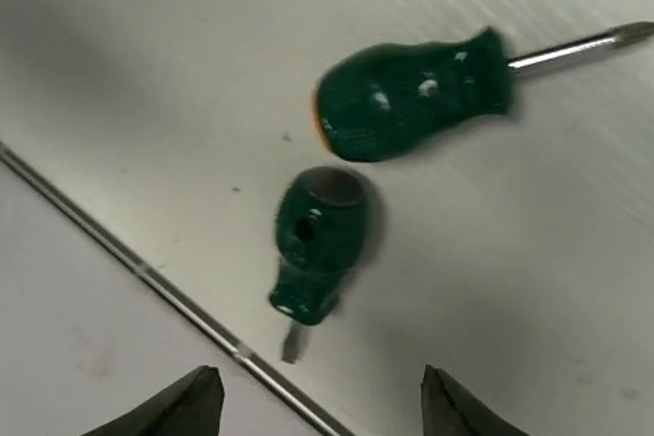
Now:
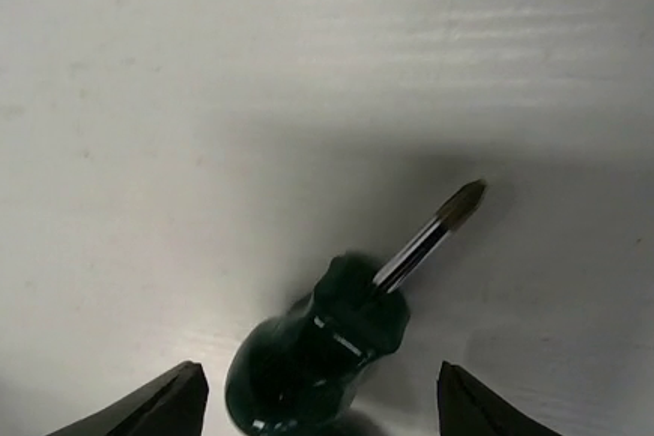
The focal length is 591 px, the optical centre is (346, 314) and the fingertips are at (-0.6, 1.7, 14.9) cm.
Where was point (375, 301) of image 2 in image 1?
[505, 73]
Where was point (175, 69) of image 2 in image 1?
out of view
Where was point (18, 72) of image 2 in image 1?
out of view
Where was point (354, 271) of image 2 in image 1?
[500, 44]
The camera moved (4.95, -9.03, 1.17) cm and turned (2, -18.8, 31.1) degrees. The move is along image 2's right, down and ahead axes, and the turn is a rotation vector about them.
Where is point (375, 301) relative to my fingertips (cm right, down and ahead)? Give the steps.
Match in image 1: (505, 73)
Lens distortion: small
Corrected for the turn = (505, 73) rotated by (-2, 18.8, -31.1) degrees = (558, -35)
Parallax in y = -35 − 301 = -336 px
Pixels from centre = -35 − 314 = -349 px
Depth = (focal length × move down − pixels from centre × move ahead) ÷ parallax = (591 × (-9.03) − (-349) × 1.17) ÷ (-336) = (-5336.73 − (-408.33)) ÷ (-336) = -4928.4 ÷ (-336) = 14.7 cm
Right of the camera = (x − centre x) × depth ÷ focal length = (375 − 346) × 14.7 ÷ 591 = 0.7 cm
Down from the camera = (y − centre y) × depth ÷ focal length = (301 − 314) × 14.7 ÷ 591 = -0.3 cm
From the fingertips = (right, down, depth) − fingertips = (0.7, -0.3, 14.7) − (-0.6, 1.7, 14.9) = (1.3, -2.0, -0.2) cm
If I closed now, would that point be between the fingertips? maybe
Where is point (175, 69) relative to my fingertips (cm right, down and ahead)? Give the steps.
Match in image 1: out of view, so can't triangulate
Depth ≈ 13.5 cm
Right of the camera = (x − centre x) × depth ÷ focal length = (175 − 346) × 13.5 ÷ 591 = -3.9 cm
Down from the camera = (y − centre y) × depth ÷ focal length = (69 − 314) × 13.5 ÷ 591 = -5.6 cm
From the fingertips = (right, down, depth) − fingertips = (-3.9, -5.6, 13.5) − (-0.6, 1.7, 14.9) = (-3.3, -7.3, -1.4) cm
If I closed now, would that point be between the fingertips? no
